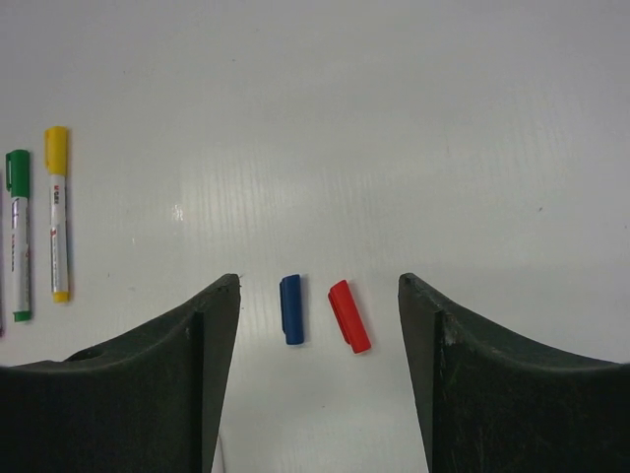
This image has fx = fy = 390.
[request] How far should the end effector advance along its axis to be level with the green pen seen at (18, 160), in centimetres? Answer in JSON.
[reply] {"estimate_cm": 16.6}
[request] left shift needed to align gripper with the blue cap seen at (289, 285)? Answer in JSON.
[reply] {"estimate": true}
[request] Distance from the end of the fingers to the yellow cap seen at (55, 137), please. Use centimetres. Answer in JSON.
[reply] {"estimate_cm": 27.9}
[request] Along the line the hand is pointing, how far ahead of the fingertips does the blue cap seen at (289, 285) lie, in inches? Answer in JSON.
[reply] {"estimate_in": 1.8}
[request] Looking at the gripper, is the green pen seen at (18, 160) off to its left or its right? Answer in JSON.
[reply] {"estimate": "left"}
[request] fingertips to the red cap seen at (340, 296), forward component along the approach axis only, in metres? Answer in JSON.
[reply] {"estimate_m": 0.035}
